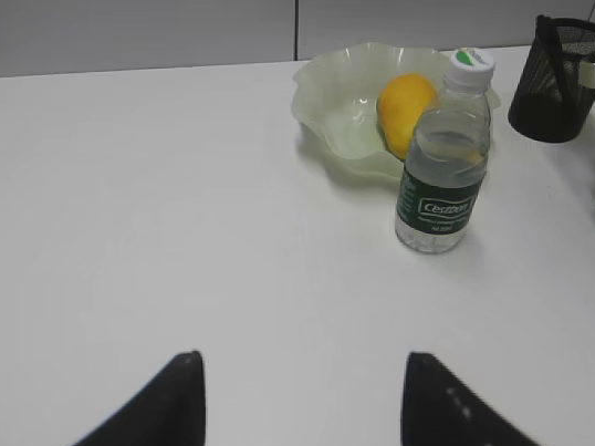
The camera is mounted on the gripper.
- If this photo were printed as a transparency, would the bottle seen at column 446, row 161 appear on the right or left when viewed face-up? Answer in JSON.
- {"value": "right"}
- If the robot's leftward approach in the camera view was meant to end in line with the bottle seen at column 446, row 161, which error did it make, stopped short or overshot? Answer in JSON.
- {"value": "overshot"}
